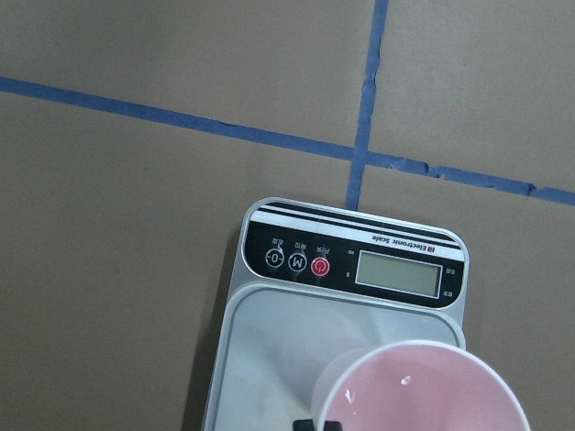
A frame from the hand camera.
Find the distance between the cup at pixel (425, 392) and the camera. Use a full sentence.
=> Seen from the camera, the cup at pixel (425, 392) lies at a depth of 9.0 inches.
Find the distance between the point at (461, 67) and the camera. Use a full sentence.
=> Seen from the camera, the point at (461, 67) lies at a depth of 12.4 inches.
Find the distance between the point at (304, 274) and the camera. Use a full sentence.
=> Seen from the camera, the point at (304, 274) lies at a depth of 10.5 inches.
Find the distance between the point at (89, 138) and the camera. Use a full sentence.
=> Seen from the camera, the point at (89, 138) lies at a depth of 11.3 inches.
